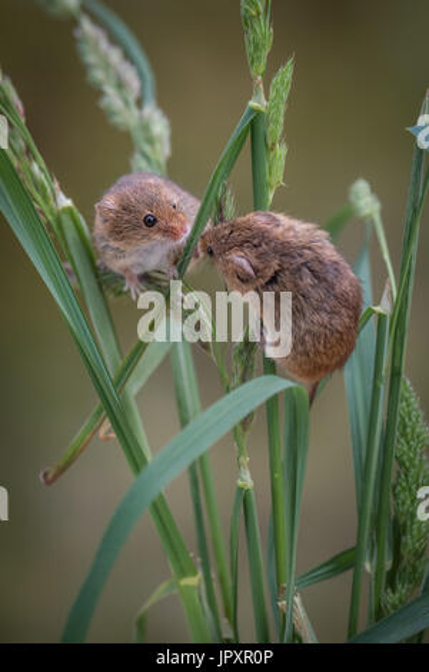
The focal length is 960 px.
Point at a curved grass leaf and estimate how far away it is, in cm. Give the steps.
Position in the image: (362, 373)
Opposite edges: (356, 502), (368, 228)
Size in the image = √((368 - 356)² + (502 - 228)²) = 274 px
True size ≈ 8.2 cm
Depth = focal length · true size / size in the image = 960 · 8.2 / 274 = 28.7 cm
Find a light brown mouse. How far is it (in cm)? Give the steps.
Position in the image: (299, 275)
Opposite edges: (240, 218), (348, 358)
Size in the image = √((348 - 240)² + (358 - 218)²) = 177 px
True size ≈ 4.8 cm
Depth = focal length · true size / size in the image = 960 · 4.8 / 177 = 26.0 cm
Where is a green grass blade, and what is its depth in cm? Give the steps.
Position in the image: (369, 469)
Opposite edges: (352, 635), (386, 315)
Size in the image = √((386 - 352)² + (635 - 315)²) = 322 px
True size ≈ 8.3 cm
Depth = focal length · true size / size in the image = 960 · 8.3 / 322 = 24.7 cm
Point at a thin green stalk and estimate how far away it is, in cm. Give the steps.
Position in the image: (269, 365)
Opposite edges: (260, 112), (282, 635)
Size in the image = √((282 - 260)² + (635 - 112)²) = 523 px
True size ≈ 13.0 cm
Depth = focal length · true size / size in the image = 960 · 13.0 / 523 = 23.9 cm
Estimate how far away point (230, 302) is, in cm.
27.0
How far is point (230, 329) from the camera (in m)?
0.26
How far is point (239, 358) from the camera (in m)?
0.24
